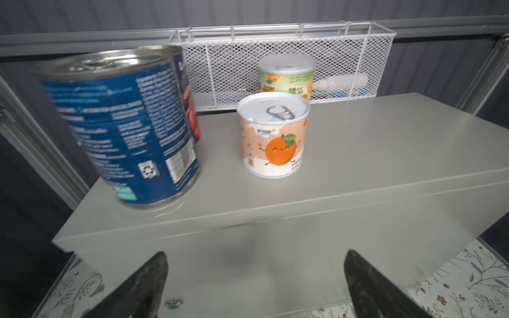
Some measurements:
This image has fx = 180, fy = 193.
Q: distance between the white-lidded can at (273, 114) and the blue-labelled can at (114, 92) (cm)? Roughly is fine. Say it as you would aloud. Twelve centimetres
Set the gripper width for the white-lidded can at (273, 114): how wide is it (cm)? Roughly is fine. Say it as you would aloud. Six centimetres
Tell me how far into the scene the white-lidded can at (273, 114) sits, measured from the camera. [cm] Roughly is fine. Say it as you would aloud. Seventeen centimetres
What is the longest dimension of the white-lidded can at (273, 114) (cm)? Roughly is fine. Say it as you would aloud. Nine centimetres
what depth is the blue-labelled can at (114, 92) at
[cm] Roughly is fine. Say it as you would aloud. Eleven centimetres
